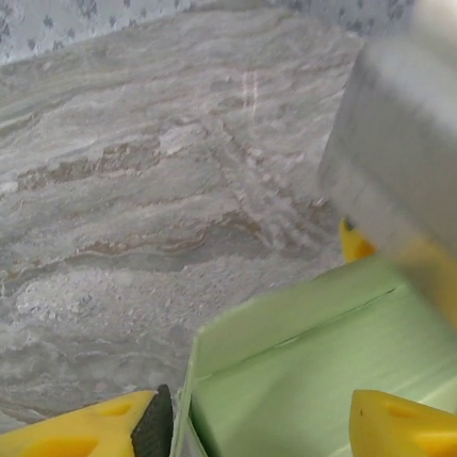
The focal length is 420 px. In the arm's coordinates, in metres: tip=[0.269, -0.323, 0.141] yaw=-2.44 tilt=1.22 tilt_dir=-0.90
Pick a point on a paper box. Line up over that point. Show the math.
Paper box: pixel (278, 366)
Spot straight below the gripper: (251, 445)
Offset right in the image: about 0.007 m
Offset up in the image: about 0.021 m
Image right, in the arm's axes = (cos(yaw), sin(yaw)) = (cos(-2.44), sin(-2.44)) = (-0.764, -0.645)
Image up, in the arm's axes = (-sin(yaw), cos(yaw)) = (0.645, -0.764)
Move = offset right * image right + offset up * image up = 0.007 * (-0.764, -0.645) + 0.021 * (0.645, -0.764) = (0.008, -0.021) m
Target = tip + move = (0.269, -0.323) + (0.008, -0.021) = (0.277, -0.344) m
Distance to move = sqrt(0.008^2 + (-0.021)^2) = 0.022 m
Lined up to begin with (within 0.02 m)? 0.022 >= 0.02, so no
